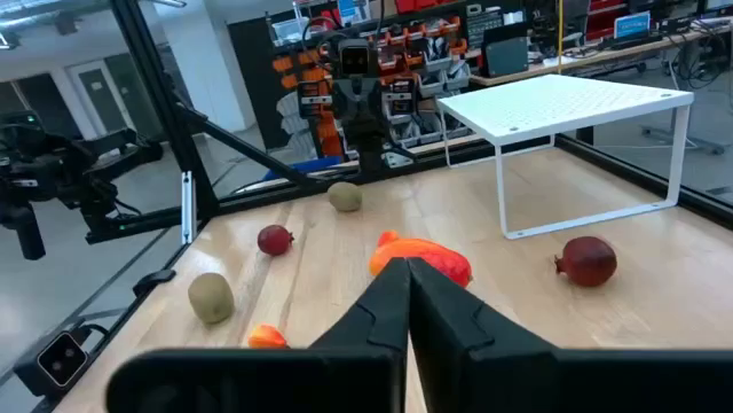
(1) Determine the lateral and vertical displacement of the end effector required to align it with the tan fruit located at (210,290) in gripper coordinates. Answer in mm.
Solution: 196 mm left and 186 mm down
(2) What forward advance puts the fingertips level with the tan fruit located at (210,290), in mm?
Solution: 276 mm
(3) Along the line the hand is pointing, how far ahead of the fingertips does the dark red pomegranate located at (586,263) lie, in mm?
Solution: 211 mm
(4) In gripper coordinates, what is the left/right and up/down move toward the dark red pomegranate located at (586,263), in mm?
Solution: 195 mm right and 114 mm down
